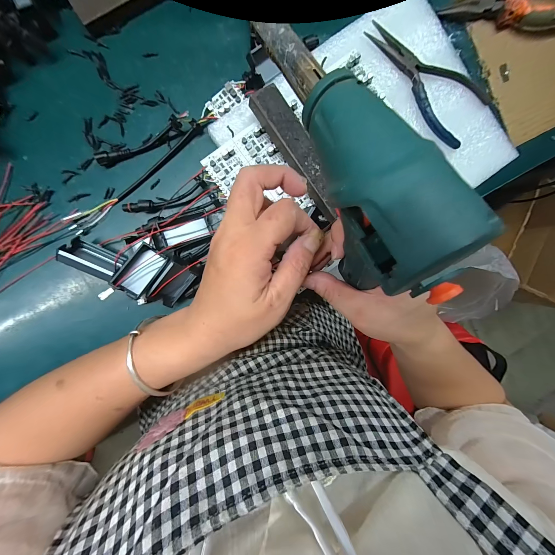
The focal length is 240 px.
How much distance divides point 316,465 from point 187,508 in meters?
0.08

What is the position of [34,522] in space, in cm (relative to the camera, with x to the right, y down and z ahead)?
(-16.0, 16.1, 15.6)

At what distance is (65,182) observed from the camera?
0.814 ft

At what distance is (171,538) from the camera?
4.86 inches

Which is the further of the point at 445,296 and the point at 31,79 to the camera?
the point at 31,79

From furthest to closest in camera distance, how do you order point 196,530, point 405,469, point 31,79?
point 31,79, point 405,469, point 196,530

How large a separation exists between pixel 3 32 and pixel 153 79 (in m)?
0.12

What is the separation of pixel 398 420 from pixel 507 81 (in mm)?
399

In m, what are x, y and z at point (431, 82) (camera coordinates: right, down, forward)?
(0.171, -0.217, 0.264)

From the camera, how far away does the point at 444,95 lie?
26.4 cm

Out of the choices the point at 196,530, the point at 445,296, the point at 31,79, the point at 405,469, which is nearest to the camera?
the point at 445,296

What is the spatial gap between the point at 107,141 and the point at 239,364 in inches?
10.79

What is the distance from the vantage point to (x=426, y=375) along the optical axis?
0.24 m

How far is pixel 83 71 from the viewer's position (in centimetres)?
24.1

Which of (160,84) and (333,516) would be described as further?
(160,84)

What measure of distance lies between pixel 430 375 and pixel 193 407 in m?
0.23

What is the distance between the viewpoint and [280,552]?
0.372 feet

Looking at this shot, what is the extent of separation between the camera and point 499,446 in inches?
7.74

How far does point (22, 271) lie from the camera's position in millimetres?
253

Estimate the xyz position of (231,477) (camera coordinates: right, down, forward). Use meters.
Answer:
(-0.028, 0.121, 0.144)

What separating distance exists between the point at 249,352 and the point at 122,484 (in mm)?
160

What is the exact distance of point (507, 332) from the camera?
1.07 metres

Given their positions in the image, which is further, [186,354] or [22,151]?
[22,151]
